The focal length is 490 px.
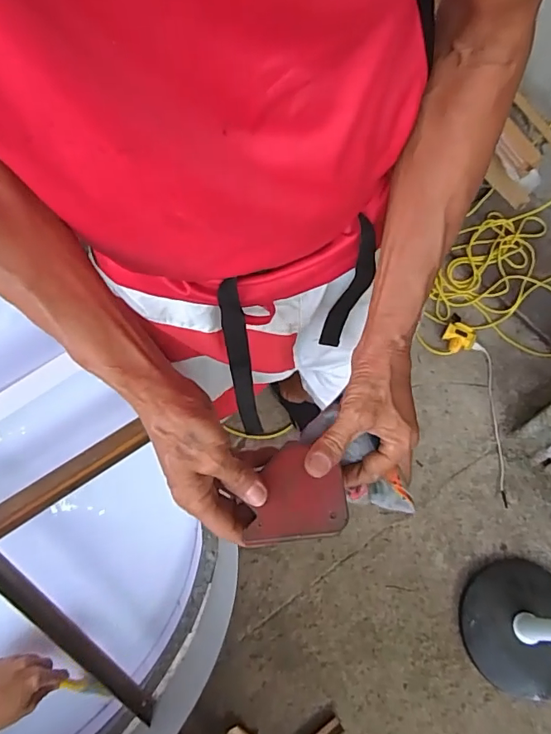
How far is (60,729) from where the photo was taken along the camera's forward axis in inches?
30.96

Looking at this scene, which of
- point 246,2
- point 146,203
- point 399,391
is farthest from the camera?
point 399,391

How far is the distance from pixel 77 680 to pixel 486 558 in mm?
921

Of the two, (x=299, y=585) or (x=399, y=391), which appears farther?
(x=299, y=585)

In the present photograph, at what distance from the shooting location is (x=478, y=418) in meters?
1.306

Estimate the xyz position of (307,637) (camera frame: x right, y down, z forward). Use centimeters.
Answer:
(7.0, 59.9, 106.0)

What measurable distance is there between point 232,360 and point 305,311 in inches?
3.78

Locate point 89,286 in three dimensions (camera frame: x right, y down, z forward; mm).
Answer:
(-135, -58, 360)

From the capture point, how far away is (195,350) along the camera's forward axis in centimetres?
59.8

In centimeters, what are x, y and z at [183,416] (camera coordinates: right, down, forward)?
(-6.9, 3.7, 36.6)

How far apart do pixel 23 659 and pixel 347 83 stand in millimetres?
777

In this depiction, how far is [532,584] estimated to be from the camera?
1125mm

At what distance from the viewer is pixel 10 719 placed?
2.039ft

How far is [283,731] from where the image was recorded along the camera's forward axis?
3.243 feet

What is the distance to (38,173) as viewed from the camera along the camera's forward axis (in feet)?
0.920

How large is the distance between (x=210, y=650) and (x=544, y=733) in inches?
32.30

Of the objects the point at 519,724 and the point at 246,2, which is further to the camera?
the point at 519,724

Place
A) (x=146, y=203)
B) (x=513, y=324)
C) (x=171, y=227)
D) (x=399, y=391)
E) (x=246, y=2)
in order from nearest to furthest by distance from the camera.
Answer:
(x=246, y=2) → (x=146, y=203) → (x=171, y=227) → (x=399, y=391) → (x=513, y=324)

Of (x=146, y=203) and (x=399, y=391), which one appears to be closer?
(x=146, y=203)

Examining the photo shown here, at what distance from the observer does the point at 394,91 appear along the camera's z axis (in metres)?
0.333

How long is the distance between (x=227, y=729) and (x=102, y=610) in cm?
46.5

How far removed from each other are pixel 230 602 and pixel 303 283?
0.466 m

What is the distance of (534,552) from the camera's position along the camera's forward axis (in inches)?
45.92
